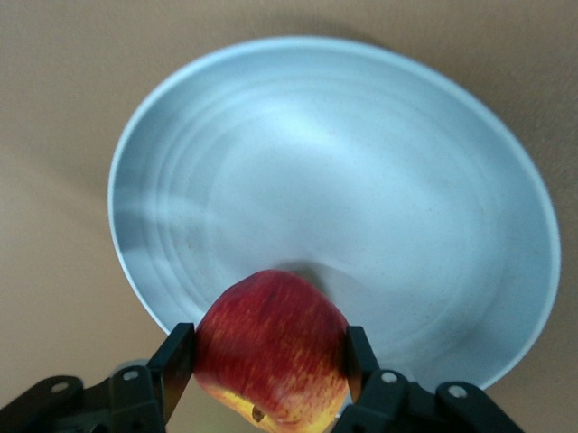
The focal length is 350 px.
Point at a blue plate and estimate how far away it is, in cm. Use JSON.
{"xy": [343, 171], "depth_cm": 15.5}
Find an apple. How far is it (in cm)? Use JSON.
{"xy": [271, 347], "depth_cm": 12.9}
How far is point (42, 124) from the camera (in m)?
0.192
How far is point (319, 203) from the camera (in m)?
0.166
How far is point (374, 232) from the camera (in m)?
0.165
